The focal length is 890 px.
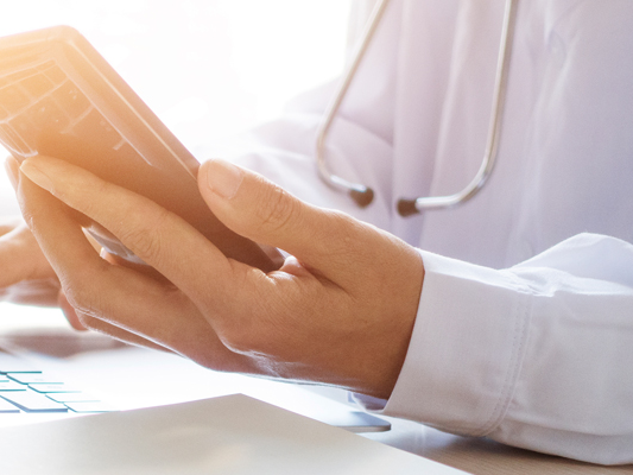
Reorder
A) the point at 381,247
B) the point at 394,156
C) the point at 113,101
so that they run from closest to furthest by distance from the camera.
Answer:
1. the point at 113,101
2. the point at 381,247
3. the point at 394,156

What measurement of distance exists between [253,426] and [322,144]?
25.4 inches

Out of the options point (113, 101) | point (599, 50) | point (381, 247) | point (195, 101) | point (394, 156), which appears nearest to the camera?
point (113, 101)

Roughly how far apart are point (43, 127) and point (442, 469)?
0.72 ft

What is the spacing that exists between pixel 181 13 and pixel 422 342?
1211mm

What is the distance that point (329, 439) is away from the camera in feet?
1.18

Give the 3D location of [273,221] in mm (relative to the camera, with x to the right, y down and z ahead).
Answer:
(-19, -7, 401)

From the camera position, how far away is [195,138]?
5.30 feet

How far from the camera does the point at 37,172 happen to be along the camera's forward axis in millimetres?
402

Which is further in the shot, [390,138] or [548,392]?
[390,138]

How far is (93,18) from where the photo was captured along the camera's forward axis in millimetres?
1474

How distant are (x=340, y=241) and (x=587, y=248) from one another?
21 centimetres

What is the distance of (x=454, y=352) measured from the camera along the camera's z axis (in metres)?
0.47

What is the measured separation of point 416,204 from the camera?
3.06ft

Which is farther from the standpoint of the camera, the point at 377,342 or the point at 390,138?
the point at 390,138

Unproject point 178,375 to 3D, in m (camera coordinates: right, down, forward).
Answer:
(-0.08, 0.08, 0.54)

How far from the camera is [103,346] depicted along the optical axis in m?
0.62

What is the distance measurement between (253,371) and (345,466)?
0.16 metres

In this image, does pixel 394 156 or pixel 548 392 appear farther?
pixel 394 156

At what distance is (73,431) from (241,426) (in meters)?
0.07

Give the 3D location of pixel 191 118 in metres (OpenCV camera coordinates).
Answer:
(-0.23, -0.22, 1.59)

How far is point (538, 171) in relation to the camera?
86cm

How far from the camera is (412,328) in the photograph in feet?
1.52
